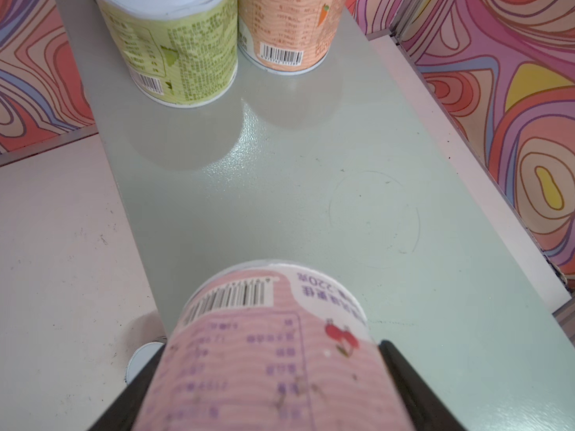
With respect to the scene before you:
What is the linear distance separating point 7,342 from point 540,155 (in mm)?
1054

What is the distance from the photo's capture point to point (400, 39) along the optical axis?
767 mm

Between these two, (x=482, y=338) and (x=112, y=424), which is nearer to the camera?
(x=112, y=424)

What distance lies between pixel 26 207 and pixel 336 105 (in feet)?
1.928

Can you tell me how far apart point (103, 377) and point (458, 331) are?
502 millimetres

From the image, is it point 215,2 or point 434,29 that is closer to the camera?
point 215,2

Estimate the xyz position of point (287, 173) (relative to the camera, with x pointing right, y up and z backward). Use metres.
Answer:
(-0.001, 0.026, -0.173)

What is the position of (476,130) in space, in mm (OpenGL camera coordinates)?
(472, 201, -694)

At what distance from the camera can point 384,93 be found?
0.204 meters

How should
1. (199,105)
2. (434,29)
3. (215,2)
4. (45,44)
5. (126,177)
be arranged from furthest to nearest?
(434,29) > (45,44) > (199,105) > (126,177) > (215,2)

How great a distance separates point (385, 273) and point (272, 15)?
16.0cm

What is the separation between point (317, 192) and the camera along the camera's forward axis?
173mm

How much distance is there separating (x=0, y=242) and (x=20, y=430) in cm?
28.4

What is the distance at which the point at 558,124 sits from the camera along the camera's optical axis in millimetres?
550

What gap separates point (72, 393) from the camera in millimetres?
397

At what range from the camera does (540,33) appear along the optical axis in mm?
520

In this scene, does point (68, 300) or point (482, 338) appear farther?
point (68, 300)

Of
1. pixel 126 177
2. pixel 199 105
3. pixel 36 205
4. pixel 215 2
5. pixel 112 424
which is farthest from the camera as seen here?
pixel 36 205

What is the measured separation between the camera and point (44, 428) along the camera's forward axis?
381 mm

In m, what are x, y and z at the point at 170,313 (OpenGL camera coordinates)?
(-0.063, -0.049, -0.139)

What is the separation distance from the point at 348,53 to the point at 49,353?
57.9cm

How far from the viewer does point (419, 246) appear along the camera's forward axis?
174mm

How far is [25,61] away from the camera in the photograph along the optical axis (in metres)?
0.390
